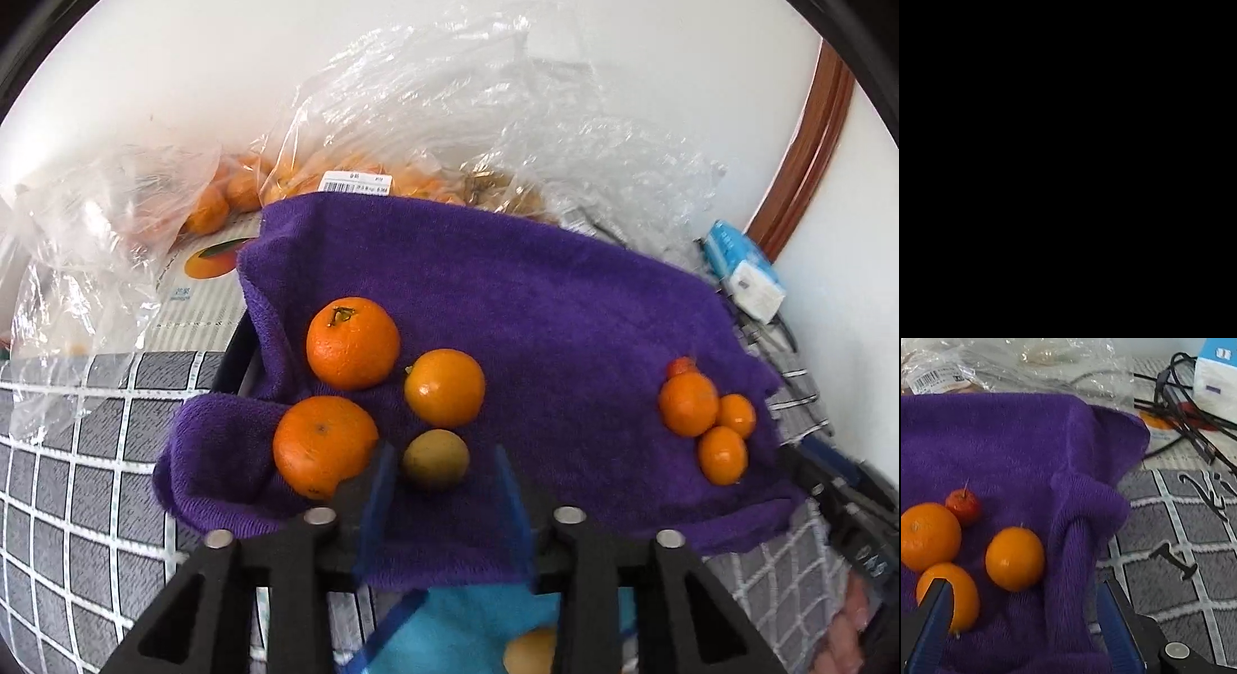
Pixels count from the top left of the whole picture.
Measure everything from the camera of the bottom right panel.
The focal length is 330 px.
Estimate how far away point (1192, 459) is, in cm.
23.7
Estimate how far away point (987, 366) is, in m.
0.273
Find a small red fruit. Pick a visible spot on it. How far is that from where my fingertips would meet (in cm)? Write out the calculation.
Where the fingertips would meet: at (1027, 593), depth ≈ 12.9 cm
Small red fruit: at (964, 505), depth ≈ 19.2 cm
Ahead = object depth − fingertip depth = 19.2 − 12.9 = 6.3 cm
Right of the fingertips ≈ -3.7 cm
Down from the fingertips ≈ -3.5 cm
Straight-line distance = √(ahead² + right² + down²) = √(6.3² + (-3.7)² + (-3.5)²) = 8.1 cm
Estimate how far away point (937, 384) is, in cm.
27.5
